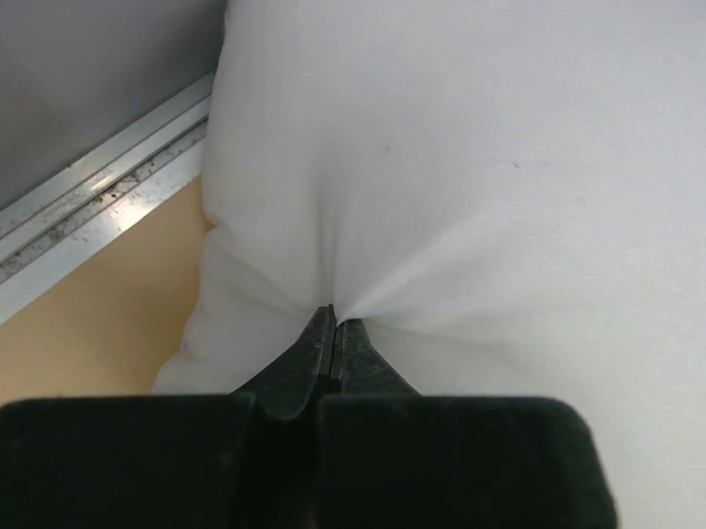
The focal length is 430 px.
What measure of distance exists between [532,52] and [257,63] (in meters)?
0.124

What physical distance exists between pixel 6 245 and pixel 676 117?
0.342 metres

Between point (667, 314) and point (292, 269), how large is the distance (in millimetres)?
165

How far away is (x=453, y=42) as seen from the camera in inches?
7.56

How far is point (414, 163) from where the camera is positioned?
18.4 cm

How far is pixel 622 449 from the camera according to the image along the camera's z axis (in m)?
0.190

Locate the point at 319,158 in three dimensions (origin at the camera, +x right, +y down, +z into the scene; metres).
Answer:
(-0.016, -0.049, 0.187)

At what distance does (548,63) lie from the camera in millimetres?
194

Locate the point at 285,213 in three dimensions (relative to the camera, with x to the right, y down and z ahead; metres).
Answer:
(-0.031, -0.025, 0.188)

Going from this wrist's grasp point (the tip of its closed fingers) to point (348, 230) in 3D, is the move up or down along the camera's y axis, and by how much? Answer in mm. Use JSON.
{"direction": "up", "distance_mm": 32}

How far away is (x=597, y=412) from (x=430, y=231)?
11.1 cm

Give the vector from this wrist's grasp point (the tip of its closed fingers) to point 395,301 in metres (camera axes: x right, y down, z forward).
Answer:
(0.021, -0.004, 0.020)

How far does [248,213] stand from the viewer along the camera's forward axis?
0.194 metres

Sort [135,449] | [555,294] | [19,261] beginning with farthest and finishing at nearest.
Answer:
[19,261]
[555,294]
[135,449]

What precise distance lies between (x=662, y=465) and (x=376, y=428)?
21.9 centimetres

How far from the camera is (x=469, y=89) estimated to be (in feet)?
0.623

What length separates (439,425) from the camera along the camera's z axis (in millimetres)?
33

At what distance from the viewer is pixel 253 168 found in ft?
0.635

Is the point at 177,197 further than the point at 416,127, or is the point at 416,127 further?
the point at 177,197

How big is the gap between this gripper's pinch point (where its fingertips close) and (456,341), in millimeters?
61

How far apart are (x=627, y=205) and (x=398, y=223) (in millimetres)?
105

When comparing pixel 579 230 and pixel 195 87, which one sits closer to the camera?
pixel 579 230

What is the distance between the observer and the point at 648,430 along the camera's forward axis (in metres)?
0.190

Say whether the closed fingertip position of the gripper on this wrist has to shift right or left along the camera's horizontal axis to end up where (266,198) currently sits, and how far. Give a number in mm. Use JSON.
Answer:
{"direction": "left", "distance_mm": 34}

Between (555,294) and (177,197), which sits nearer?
(555,294)

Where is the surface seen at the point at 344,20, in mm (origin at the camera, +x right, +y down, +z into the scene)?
(-5, -112, 191)

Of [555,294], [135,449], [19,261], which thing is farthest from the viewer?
[19,261]
